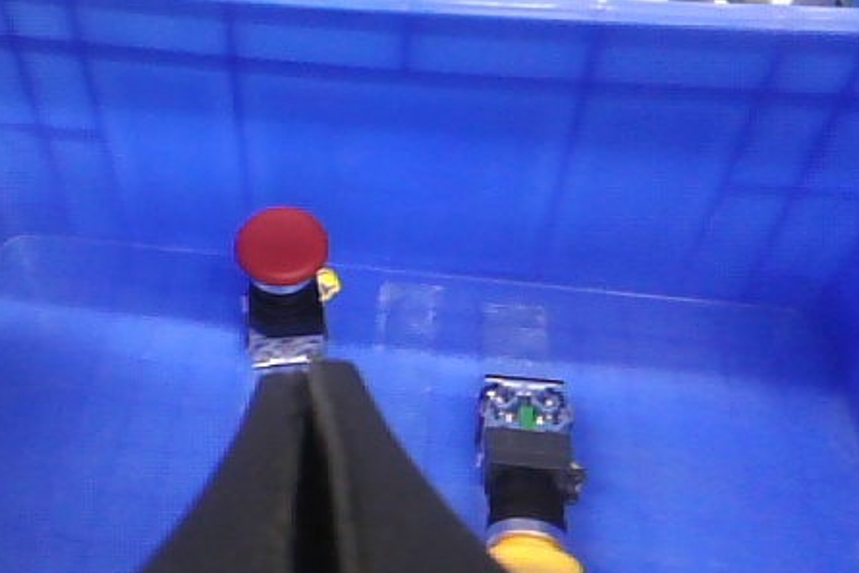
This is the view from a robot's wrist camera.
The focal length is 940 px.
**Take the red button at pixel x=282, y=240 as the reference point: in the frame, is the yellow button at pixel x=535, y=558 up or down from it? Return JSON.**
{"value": "down"}

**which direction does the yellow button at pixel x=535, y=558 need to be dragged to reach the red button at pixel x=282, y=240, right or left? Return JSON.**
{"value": "left"}

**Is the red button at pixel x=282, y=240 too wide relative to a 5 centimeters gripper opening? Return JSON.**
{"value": false}

